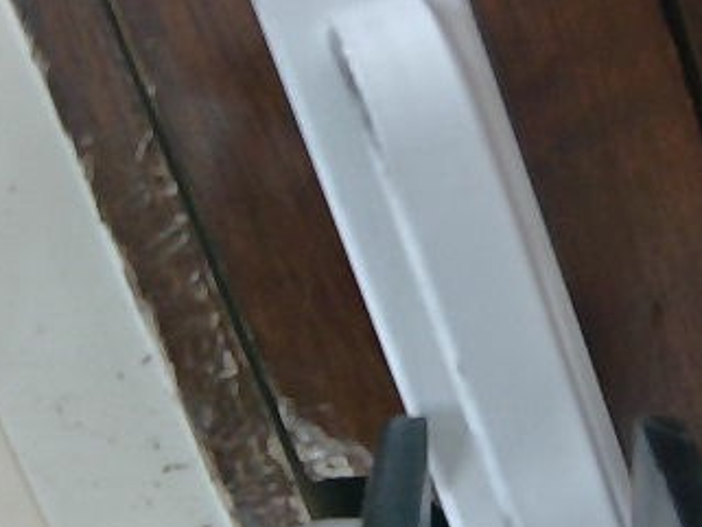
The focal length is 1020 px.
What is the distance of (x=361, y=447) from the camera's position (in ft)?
0.539

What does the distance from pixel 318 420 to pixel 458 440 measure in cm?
2.7

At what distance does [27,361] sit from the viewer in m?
0.165

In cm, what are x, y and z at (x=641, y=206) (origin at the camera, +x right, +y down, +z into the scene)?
(4.6, -0.9, 16.0)

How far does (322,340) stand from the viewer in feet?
0.526

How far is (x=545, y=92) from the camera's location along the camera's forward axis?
0.156 meters

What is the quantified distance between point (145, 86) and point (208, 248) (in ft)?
0.084

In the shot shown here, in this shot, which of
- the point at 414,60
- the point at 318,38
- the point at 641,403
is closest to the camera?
the point at 414,60

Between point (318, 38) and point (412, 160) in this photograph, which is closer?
point (412, 160)

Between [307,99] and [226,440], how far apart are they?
0.055m

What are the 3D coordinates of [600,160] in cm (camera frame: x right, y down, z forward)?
(3.9, -1.6, 15.8)

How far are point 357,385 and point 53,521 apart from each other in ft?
0.175

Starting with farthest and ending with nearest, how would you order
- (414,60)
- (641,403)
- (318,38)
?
(641,403) > (318,38) > (414,60)

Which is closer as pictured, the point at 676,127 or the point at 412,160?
the point at 412,160

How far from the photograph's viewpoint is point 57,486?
0.557 feet

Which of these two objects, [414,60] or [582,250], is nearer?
[414,60]

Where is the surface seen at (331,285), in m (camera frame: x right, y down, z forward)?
(-0.003, 0.003, 0.159)

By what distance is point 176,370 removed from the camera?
16.0cm

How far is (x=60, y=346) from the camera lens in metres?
0.165

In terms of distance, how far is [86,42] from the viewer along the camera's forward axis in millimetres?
151

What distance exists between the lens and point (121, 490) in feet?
0.559

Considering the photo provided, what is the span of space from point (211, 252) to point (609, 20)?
7.1 cm
